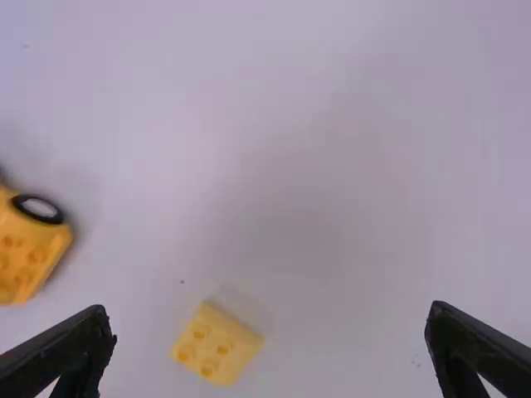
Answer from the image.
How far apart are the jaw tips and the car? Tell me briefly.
Around 6.0 inches to the car.
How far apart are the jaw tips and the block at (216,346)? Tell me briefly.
Around 4.3 inches to the block at (216,346).
